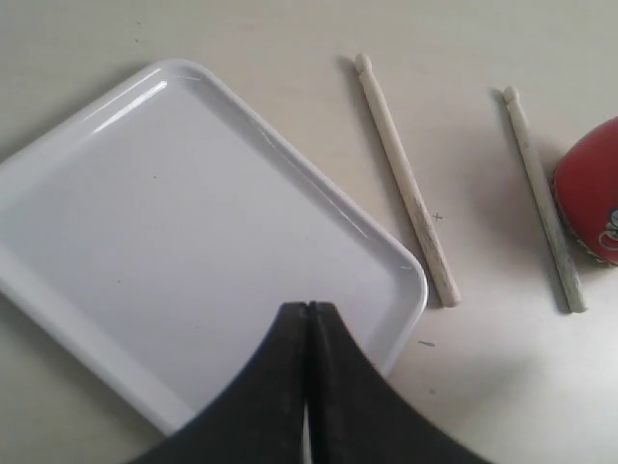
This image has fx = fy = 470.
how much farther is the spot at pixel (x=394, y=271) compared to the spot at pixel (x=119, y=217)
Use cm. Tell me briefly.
5.8 centimeters behind.
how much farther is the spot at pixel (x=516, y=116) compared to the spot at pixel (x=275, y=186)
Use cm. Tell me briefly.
12.7 centimeters behind.
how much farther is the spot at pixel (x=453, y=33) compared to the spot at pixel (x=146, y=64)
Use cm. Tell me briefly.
14.9 centimeters behind.
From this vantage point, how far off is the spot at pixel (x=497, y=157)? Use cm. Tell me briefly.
The depth is 45.1 centimeters.
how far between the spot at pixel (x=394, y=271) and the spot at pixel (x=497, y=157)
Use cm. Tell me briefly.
Straight line: 17.7 centimeters.
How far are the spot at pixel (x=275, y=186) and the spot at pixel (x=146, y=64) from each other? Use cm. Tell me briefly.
I get 12.9 centimeters.
